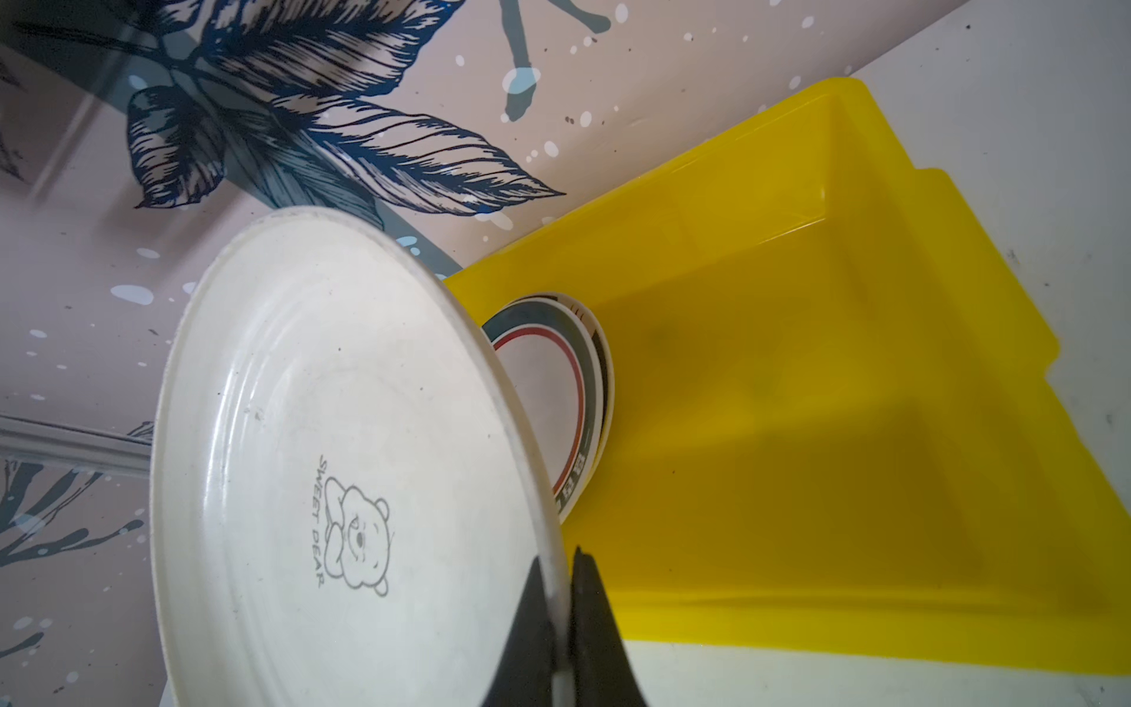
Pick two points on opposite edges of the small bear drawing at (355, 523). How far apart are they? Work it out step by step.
Actual size ≈ 3.3 cm
Edge pixels: (352, 587), (357, 488)
Apparent size = √((357 - 352)² + (587 - 488)²) = 99 px
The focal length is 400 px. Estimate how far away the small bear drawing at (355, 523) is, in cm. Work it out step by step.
Depth = focal length × actual size / apparent size = 400 × 3.3 / 99 = 13.3 cm
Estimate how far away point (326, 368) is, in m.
0.143
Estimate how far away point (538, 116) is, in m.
0.340
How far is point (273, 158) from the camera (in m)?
0.339
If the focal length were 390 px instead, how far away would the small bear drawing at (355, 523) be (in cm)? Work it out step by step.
Depth = focal length × actual size / apparent size = 390 × 3.3 / 99 = 13.0 cm
